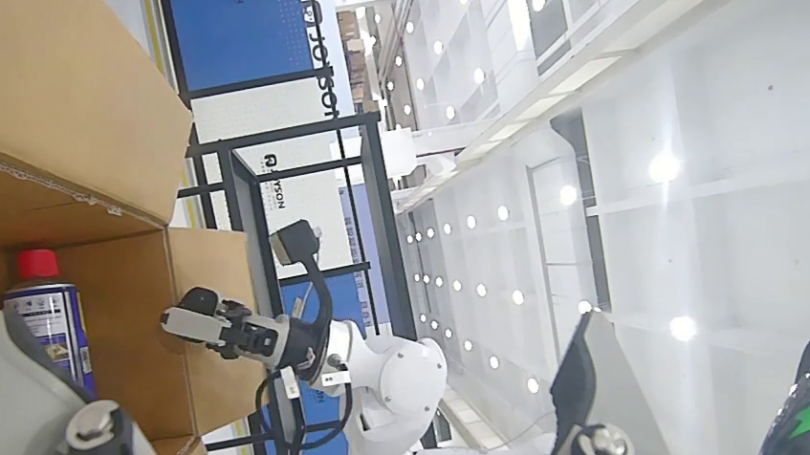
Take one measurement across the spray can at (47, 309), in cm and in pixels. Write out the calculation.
True size: about 13.8 cm
Edge pixels: (17, 260), (93, 383)
Size in pixels = sqrt((93 - 17)^2 + (383 - 260)^2) = 145 px
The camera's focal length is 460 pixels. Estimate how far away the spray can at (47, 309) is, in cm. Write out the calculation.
Depth = focal length * true size / size in pixels = 460 * 13.8 / 145 = 43.8 cm
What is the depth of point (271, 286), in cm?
134.4
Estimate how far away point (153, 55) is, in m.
2.98
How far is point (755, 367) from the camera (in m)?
3.82
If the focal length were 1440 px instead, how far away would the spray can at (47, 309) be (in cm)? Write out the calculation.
Depth = focal length * true size / size in pixels = 1440 * 13.8 / 145 = 137.0 cm
